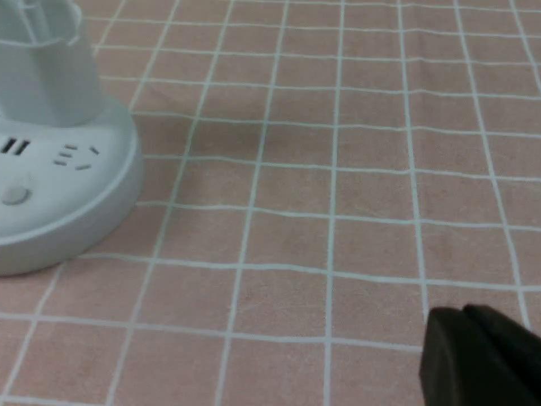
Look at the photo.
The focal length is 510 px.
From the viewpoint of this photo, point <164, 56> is 37.5 centimetres away.
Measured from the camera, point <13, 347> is 23.7 centimetres away.
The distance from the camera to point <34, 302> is 25.2 centimetres.
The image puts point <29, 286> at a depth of 25.8 centimetres.
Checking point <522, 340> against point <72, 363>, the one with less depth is point <522, 340>.
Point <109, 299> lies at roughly 25.3 centimetres from the camera.
